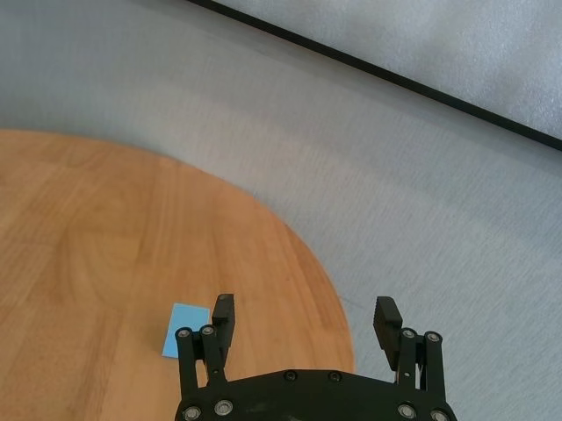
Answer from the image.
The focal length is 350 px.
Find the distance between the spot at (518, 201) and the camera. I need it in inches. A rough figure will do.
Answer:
19 inches.
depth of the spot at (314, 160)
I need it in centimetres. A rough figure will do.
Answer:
53 centimetres.
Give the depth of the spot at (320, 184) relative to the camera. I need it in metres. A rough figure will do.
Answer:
0.54 metres.
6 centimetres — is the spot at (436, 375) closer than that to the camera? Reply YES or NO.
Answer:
NO.
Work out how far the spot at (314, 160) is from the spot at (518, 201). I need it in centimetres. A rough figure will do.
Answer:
29 centimetres.
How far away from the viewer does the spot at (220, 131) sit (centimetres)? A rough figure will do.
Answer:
56 centimetres.
